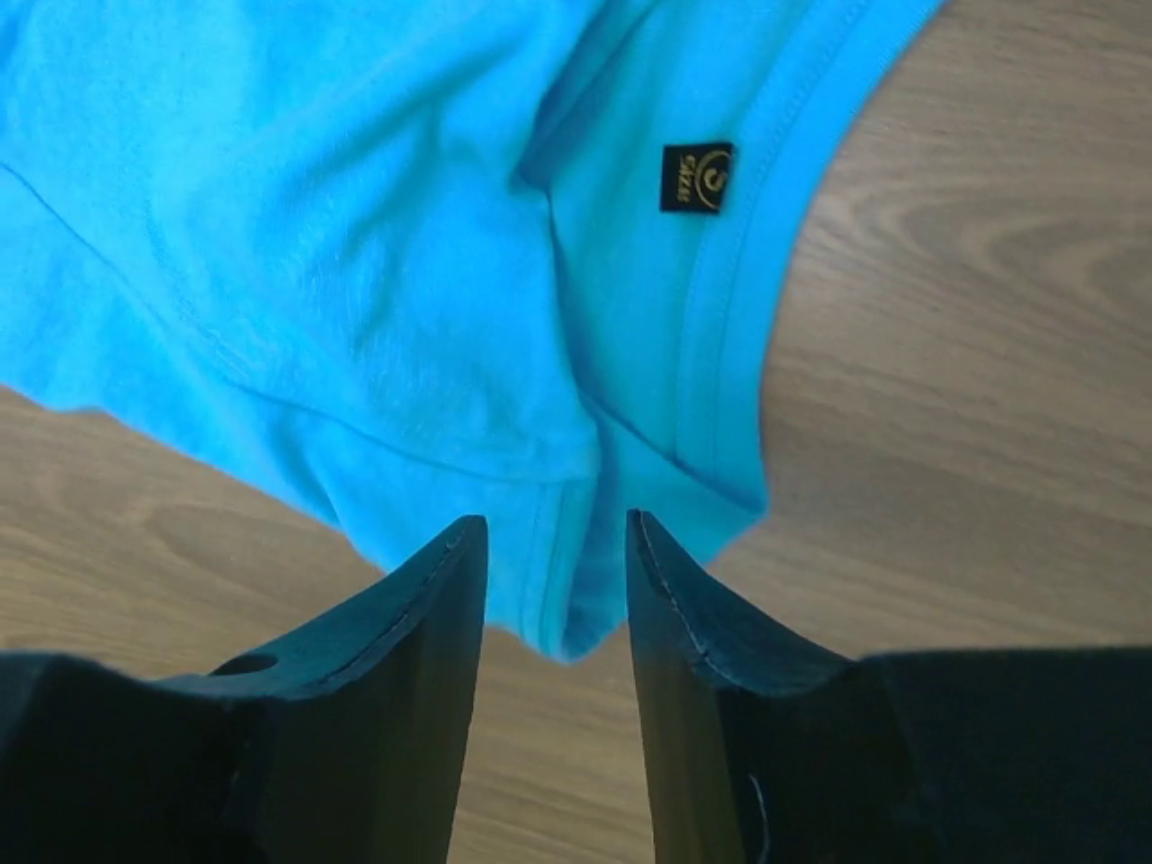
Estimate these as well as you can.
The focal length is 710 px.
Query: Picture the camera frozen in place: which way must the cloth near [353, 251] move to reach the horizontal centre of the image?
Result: Right
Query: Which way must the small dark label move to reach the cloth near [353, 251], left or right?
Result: Left
